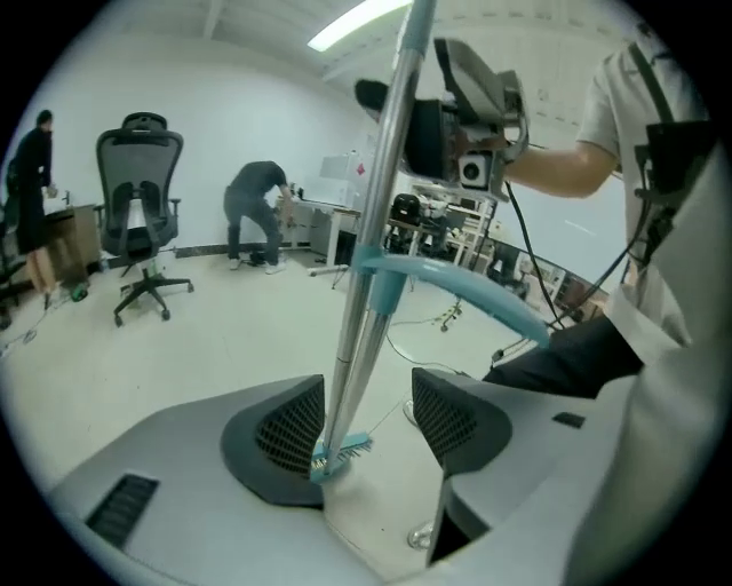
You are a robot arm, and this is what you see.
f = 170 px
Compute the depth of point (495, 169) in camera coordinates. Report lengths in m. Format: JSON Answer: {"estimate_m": 0.13}
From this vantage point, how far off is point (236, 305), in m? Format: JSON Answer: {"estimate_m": 1.05}
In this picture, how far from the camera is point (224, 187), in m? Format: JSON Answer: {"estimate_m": 1.51}
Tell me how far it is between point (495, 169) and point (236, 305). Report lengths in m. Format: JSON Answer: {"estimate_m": 1.43}
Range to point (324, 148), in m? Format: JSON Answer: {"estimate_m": 2.15}
